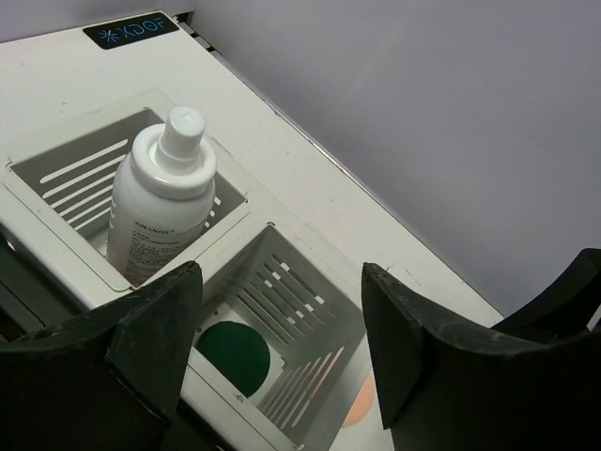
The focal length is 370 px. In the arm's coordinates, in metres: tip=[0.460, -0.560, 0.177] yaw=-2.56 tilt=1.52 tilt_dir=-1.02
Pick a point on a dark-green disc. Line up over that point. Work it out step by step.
Dark-green disc: at (231, 356)
Where the gripper would land: (202, 357)
Gap right in the picture ~ 0.020 m
Gap up in the picture ~ 0.003 m
Picture right, in the arm's axes = (cos(yaw), sin(yaw)) = (cos(-2.56), sin(-2.56)) = (-0.836, -0.549)
Picture up, in the arm's axes = (-sin(yaw), cos(yaw)) = (0.549, -0.836)
Move = gap right * picture right + gap up * picture up = 0.020 * (-0.836, -0.549) + 0.003 * (0.549, -0.836) = (-0.015, -0.013) m
Goal = tip + move = (0.460, -0.560) + (-0.015, -0.013) = (0.445, -0.573) m
Length of the move = sqrt((-0.015)**2 + (-0.013)**2) = 0.01985 m
Lined up before the move (within 0.02 m)? 0.01985 < 0.02, so yes
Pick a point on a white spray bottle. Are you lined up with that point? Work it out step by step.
White spray bottle: at (161, 202)
Where the gripper would land: (202, 357)
Gap right in the picture ~ -0.051 m
Gap up in the picture ~ 0.021 m
Picture right, in the arm's axes = (cos(yaw), sin(yaw)) = (cos(-2.56), sin(-2.56)) = (-0.836, -0.549)
Picture up, in the arm's axes = (-sin(yaw), cos(yaw)) = (0.549, -0.836)
Move = gap right * picture right + gap up * picture up = -0.051 * (-0.836, -0.549) + 0.021 * (0.549, -0.836) = (0.054, 0.010) m
Goal = tip + move = (0.460, -0.560) + (0.054, 0.010) = (0.514, -0.550) m
Length of the move = sqrt(0.054**2 + 0.010**2) = 0.055 m
Lined up (within 0.02 m)? 0.055 >= 0.02, so no
